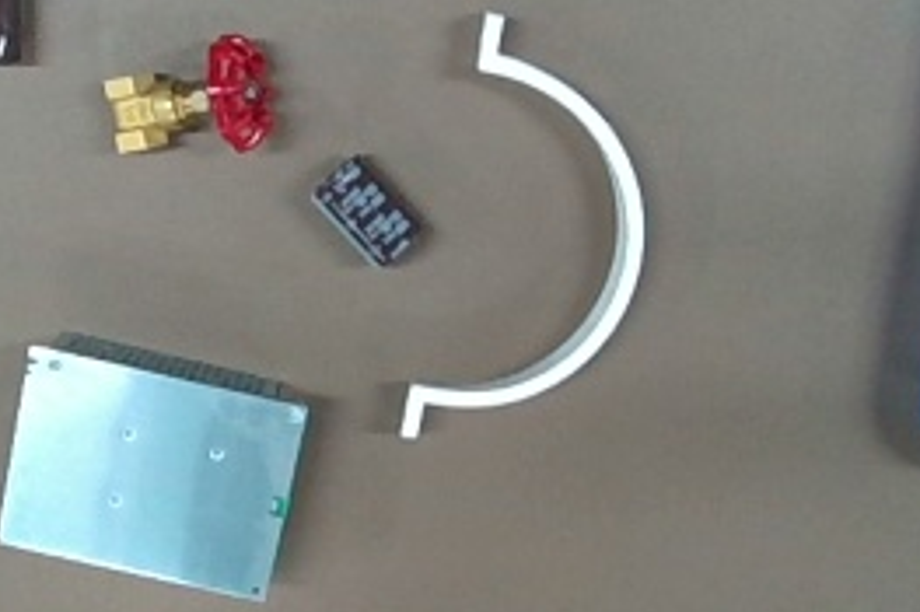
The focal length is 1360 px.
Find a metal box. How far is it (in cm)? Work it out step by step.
Pixel: (155, 466)
Edges: (14, 433), (290, 495)
Span in pixels = sqrt((290 - 14)^2 + (495 - 433)^2) = 283 px
True span: about 13.1 cm
Depth = focal length * true span / span in pixels = 1360 * 13.1 / 283 = 63.0 cm
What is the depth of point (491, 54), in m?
0.601
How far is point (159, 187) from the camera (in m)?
0.641
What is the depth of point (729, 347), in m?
0.646
